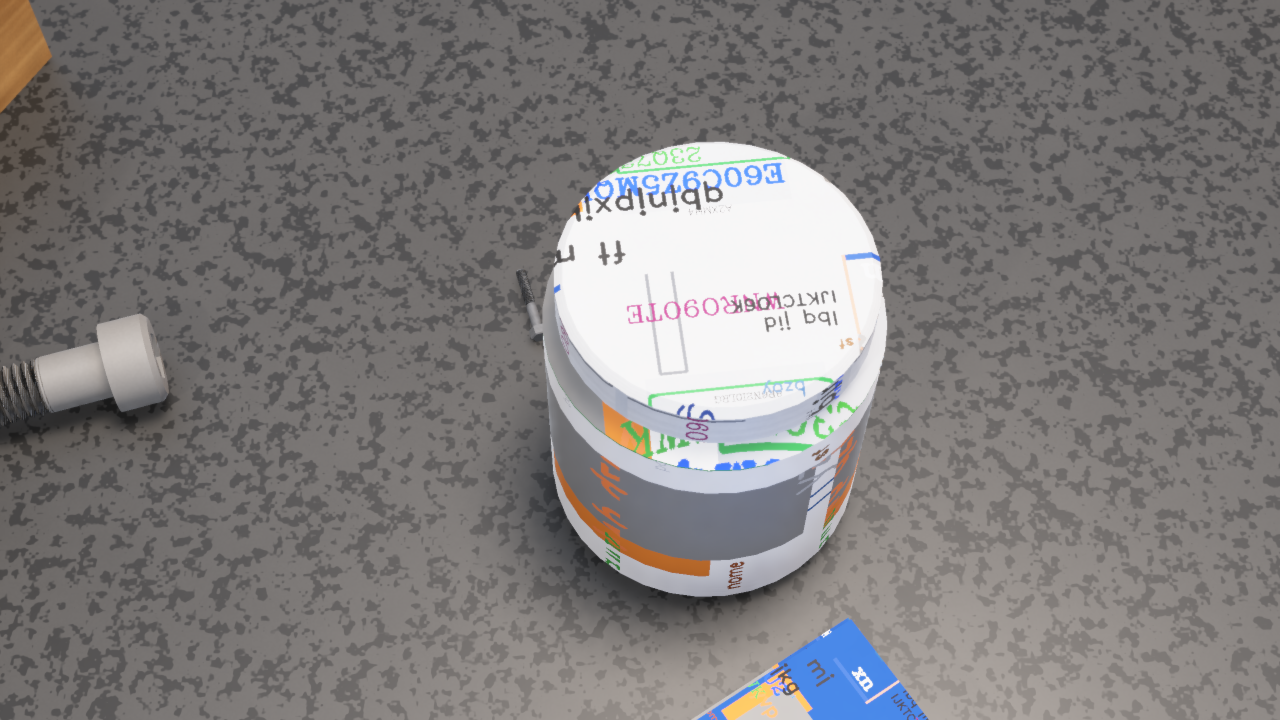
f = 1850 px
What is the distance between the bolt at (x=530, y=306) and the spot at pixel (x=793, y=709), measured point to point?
About 14.6 cm.
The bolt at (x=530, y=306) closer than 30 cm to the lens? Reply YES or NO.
NO.
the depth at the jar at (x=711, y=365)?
About 40.6 cm.
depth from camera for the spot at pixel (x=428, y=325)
About 52.6 cm.
